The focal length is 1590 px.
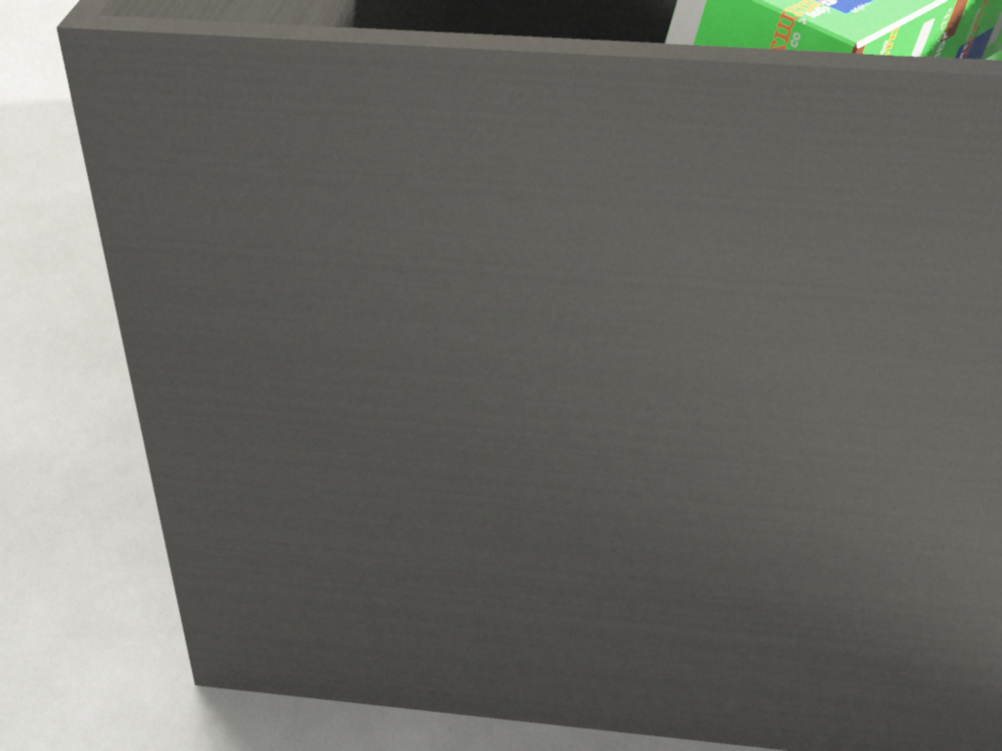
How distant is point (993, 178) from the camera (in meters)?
0.341

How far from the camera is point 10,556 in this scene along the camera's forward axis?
0.537 meters

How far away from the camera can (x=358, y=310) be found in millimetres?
390

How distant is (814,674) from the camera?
17.46 inches

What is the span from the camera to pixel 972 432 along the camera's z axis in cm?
38.4

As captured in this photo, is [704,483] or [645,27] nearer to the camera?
[704,483]

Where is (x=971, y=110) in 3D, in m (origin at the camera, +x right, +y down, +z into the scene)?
(0.098, -0.055, 0.332)

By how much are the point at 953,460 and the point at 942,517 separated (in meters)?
0.019

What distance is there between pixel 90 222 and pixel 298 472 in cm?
31.8

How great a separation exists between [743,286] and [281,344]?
0.117 m

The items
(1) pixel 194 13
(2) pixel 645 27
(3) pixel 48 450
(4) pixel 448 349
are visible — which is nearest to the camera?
(4) pixel 448 349

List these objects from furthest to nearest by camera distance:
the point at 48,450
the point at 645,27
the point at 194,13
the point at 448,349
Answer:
the point at 645,27 → the point at 48,450 → the point at 194,13 → the point at 448,349

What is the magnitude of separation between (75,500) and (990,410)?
323 mm

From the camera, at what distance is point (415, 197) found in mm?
367

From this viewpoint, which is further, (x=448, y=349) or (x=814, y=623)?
(x=814, y=623)

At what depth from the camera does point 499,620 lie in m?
0.450

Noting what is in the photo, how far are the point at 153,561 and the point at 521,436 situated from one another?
7.15 inches

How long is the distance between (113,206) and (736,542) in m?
0.180

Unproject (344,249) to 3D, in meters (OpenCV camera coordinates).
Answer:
(-0.037, -0.030, 0.380)

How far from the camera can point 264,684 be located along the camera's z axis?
19.06 inches

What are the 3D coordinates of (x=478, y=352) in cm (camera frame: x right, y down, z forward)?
(-0.5, -0.6, 39.2)

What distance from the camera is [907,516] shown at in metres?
0.403
